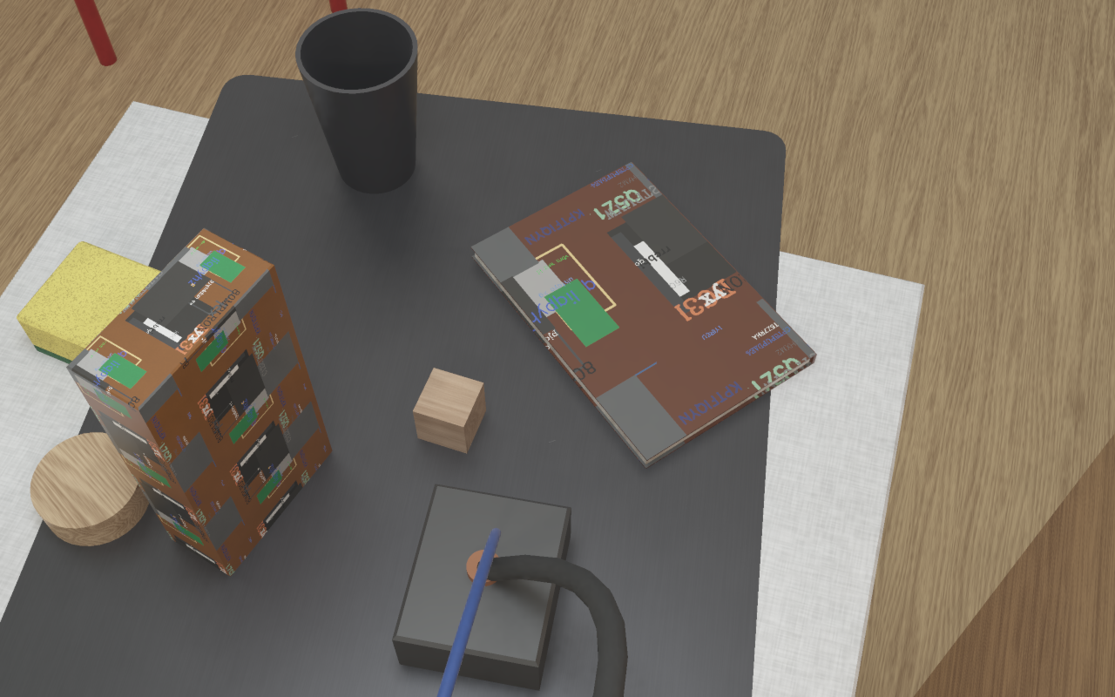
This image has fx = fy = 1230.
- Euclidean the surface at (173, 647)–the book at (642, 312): 32.3 centimeters
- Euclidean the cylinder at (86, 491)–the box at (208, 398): 15.1 centimeters
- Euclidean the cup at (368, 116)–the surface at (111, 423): 26.5 centimeters
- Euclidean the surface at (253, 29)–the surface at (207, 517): 158.0 centimeters
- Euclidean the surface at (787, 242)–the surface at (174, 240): 115.5 centimeters
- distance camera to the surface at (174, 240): 78.7 centimeters
